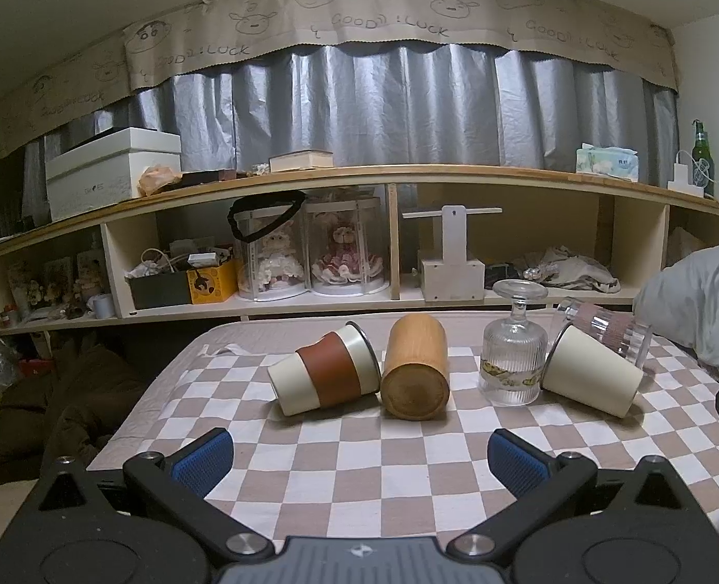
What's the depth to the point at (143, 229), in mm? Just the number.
957
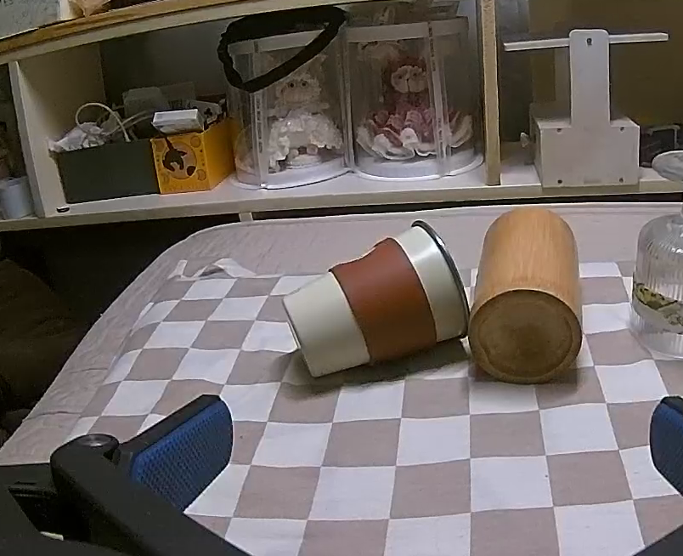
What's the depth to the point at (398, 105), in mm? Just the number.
861
